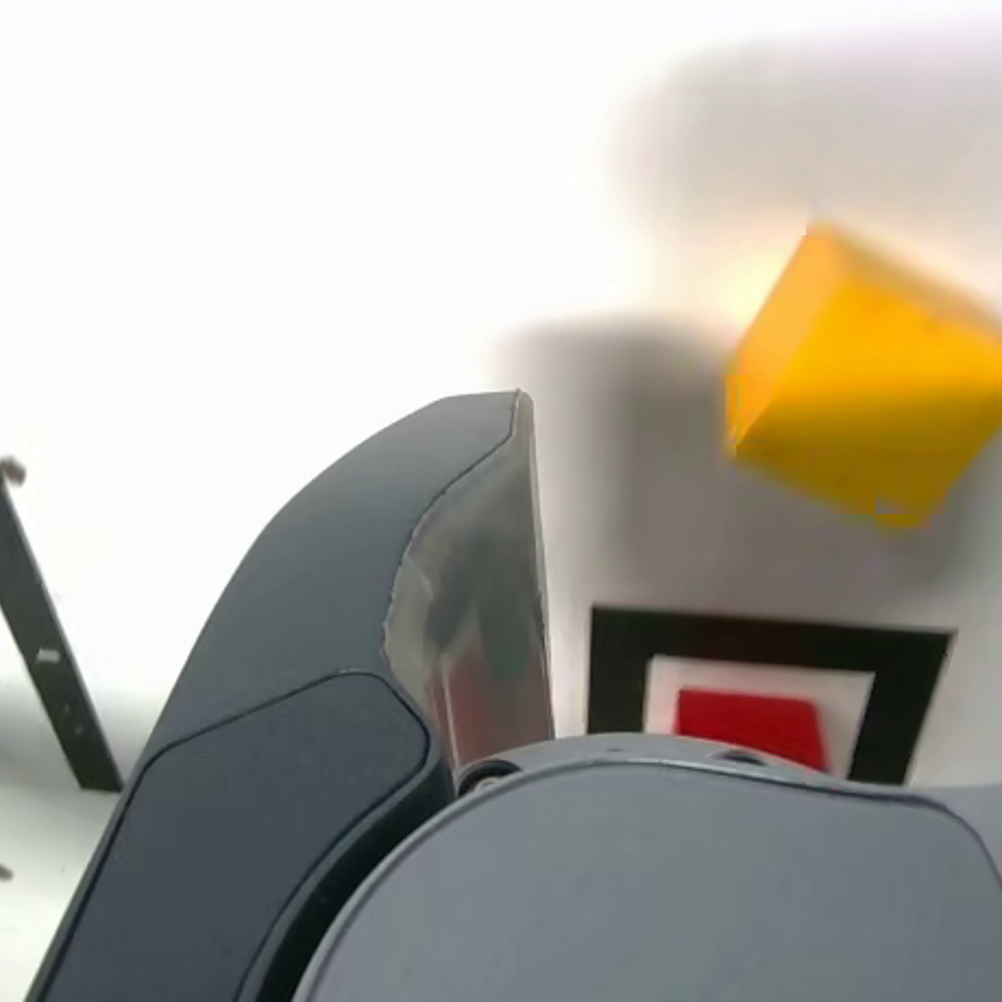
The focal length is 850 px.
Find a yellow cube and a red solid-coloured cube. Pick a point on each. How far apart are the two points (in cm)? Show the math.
Yellow cube: pixel (872, 380), depth ≈ 15.1 cm
Red solid-coloured cube: pixel (780, 728), depth ≈ 24.6 cm
Offset across the image ≈ 9.1 cm
Depth offset = 24.6 - 15.1 = 9.5 cm
Total distance = √(offset across the image² + depth offset²) = √(9.1² + 9.5²) = 13.2 cm
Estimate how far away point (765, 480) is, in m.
0.21
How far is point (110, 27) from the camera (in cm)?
17.8
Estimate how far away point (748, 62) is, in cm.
16.4
